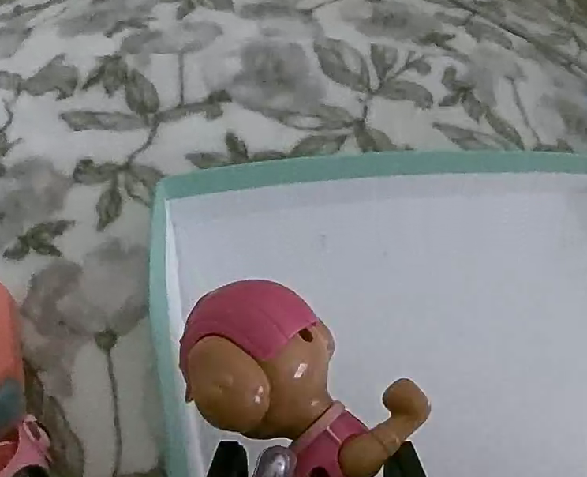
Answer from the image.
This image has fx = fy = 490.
Tell me the distance between the shallow teal-rimmed box at 392,165 and the floral bedspread at 155,50. I need it in cm. Number only. 17.5
So how far away from us is the surface at 315,398 in this picture (cm)? Number only. 10.2
What depth would a depth sensor at the camera report for the shallow teal-rimmed box at 392,165 (cm)? Number only. 21.1
How far away does the surface at 383,148 sit from the point where this was shot (cm)? Number only. 25.1
